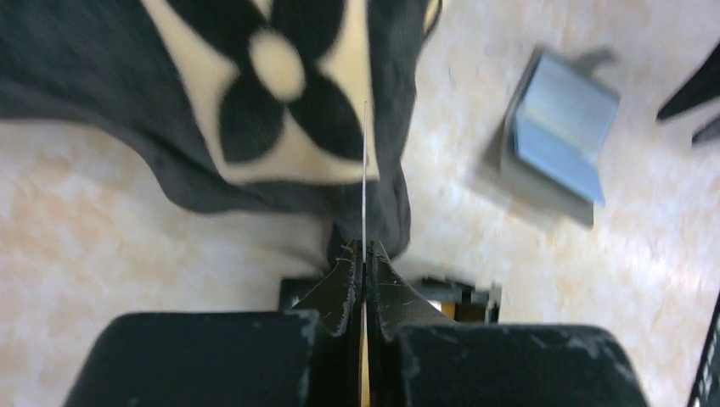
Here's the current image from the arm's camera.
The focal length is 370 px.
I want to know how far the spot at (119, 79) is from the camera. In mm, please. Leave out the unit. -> 155
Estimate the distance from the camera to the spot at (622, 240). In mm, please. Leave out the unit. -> 366
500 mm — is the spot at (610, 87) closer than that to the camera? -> yes
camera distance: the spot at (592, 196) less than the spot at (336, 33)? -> no
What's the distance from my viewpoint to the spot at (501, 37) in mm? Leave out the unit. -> 350
